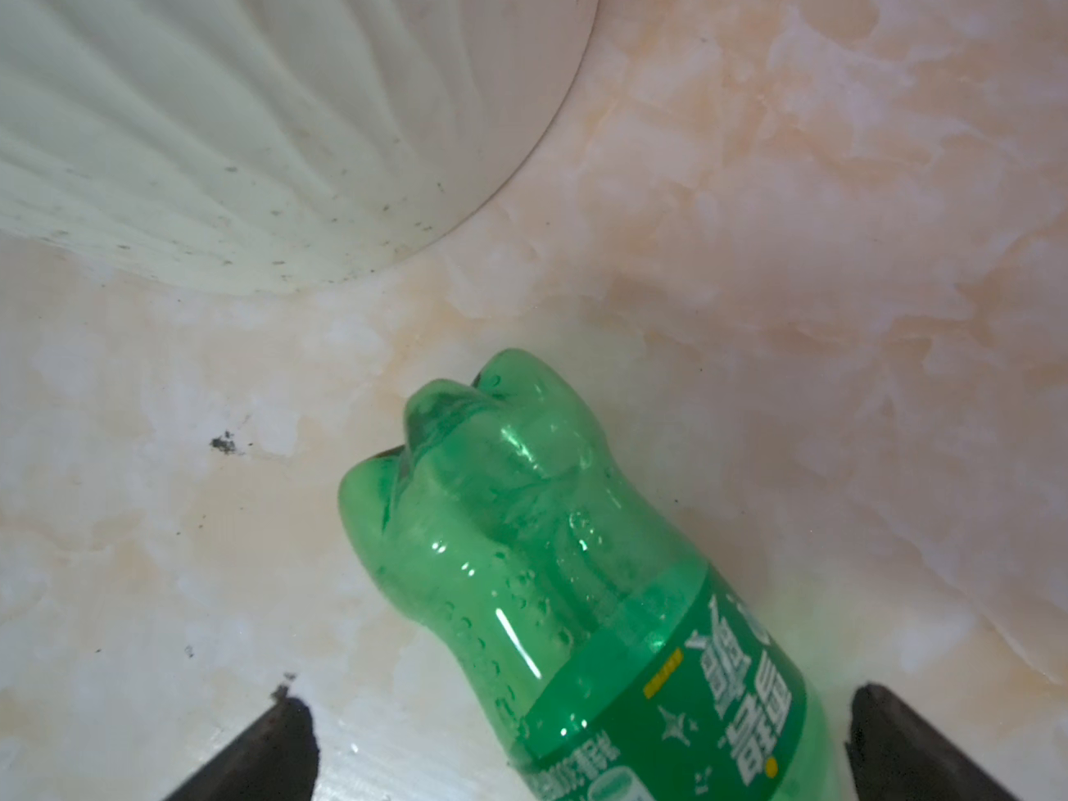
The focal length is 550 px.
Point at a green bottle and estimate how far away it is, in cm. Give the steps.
Pixel: (649, 708)
Endpoints: (511, 761), (734, 595)
Size in the image = √((734 − 511)² + (761 − 595)²) = 278 px
Actual size ≈ 5.6 cm
Distance = focal length × actual size ÷ size in the image = 550 × 5.6 ÷ 278 = 11.1 cm
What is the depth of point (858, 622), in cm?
15.6
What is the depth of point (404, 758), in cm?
16.2
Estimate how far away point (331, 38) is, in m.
0.092
